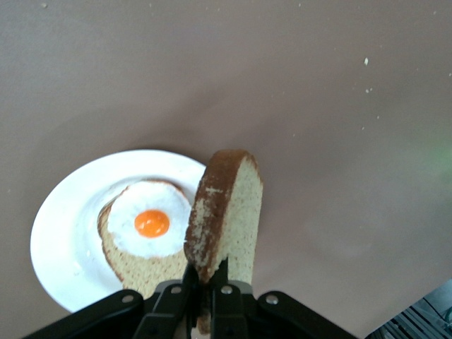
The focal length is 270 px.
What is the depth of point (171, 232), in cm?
29.1
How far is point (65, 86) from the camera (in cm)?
25.9
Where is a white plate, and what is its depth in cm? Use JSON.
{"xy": [73, 270], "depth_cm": 29.6}
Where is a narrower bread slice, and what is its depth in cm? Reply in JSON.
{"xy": [223, 222], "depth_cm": 12.7}
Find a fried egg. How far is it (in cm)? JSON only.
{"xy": [148, 217], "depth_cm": 28.2}
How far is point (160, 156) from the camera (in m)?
0.273
